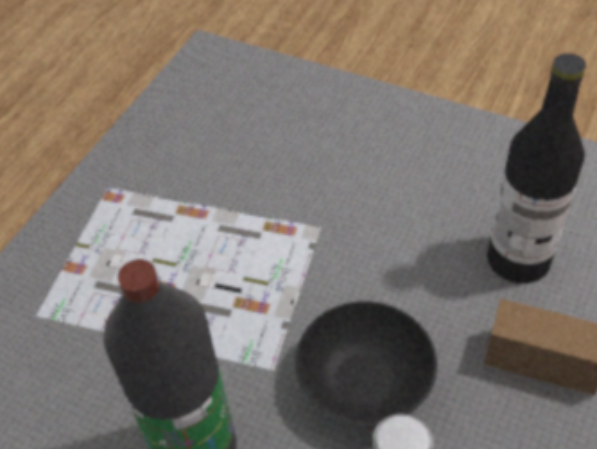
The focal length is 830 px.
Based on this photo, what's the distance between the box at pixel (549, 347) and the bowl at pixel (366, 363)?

196mm

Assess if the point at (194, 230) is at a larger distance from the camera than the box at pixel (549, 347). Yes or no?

yes

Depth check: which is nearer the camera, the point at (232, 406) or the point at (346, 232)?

the point at (232, 406)

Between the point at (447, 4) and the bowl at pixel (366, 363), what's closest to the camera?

the bowl at pixel (366, 363)

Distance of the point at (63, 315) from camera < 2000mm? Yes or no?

yes

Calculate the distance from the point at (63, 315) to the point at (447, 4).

1932mm

